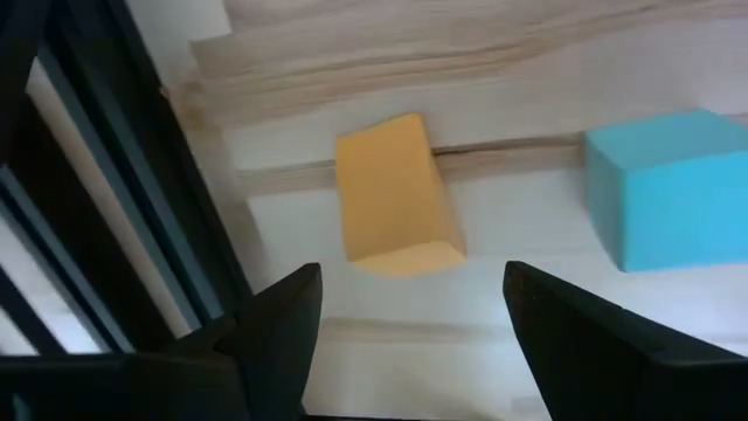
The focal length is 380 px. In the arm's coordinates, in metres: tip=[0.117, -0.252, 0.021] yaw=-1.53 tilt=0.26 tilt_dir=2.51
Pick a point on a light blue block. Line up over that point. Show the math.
Light blue block: at (671, 186)
Going straight down, the gripper lands at: (414, 264)
Error right in the picture ≈ 0.057 m
Error up in the picture ≈ 0.034 m
Picture right, in the arm's axes = (cos(yaw), sin(yaw)) = (cos(-1.53), sin(-1.53)) = (0.041, -0.999)
Picture up, in the arm's axes = (-sin(yaw), cos(yaw)) = (0.999, 0.041)
Move = error right × picture right + error up × picture up = 0.057 × (0.041, -0.999) + 0.034 × (0.999, 0.041) = (0.036, -0.056) m
Goal = tip + move = (0.117, -0.252) + (0.036, -0.056) = (0.153, -0.308) m
Distance to move = √(0.036² + (-0.056)²) = 0.067 m
Already lined up (within 0.02 m)? 0.067 ≥ 0.02, so no
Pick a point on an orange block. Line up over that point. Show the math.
Orange block: at (395, 192)
Going straight down, the gripper lands at: (414, 264)
Error right in the picture ≈ -0.007 m
Error up in the picture ≈ 0.020 m
Picture right, in the arm's axes = (cos(yaw), sin(yaw)) = (cos(-1.53), sin(-1.53)) = (0.041, -0.999)
Picture up, in the arm's axes = (-sin(yaw), cos(yaw)) = (0.999, 0.041)
Move = error right × picture right + error up × picture up = -0.007 × (0.041, -0.999) + 0.020 × (0.999, 0.041) = (0.020, 0.008) m
Goal = tip + move = (0.117, -0.252) + (0.020, 0.008) = (0.137, -0.244) m
Distance to move = √(0.020² + 0.008²) = 0.022 m
Already lined up (within 0.02 m)? 0.022 ≥ 0.02, so no
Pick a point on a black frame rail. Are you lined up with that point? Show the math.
Black frame rail: at (150, 176)
Going straight down, the gripper lands at: (414, 264)
Error right in the picture ≈ -0.095 m
Error up in the picture ≈ 0.016 m
Picture right, in the arm's axes = (cos(yaw), sin(yaw)) = (cos(-1.53), sin(-1.53)) = (0.041, -0.999)
Picture up, in the arm's axes = (-sin(yaw), cos(yaw)) = (0.999, 0.041)
Move = error right × picture right + error up × picture up = -0.095 × (0.041, -0.999) + 0.016 × (0.999, 0.041) = (0.012, 0.096) m
Goal = tip + move = (0.117, -0.252) + (0.012, 0.096) = (0.129, -0.156) m
Distance to move = √(0.012² + 0.096²) = 0.097 m
Lined up (within 0.02 m)? 0.097 ≥ 0.02, so no
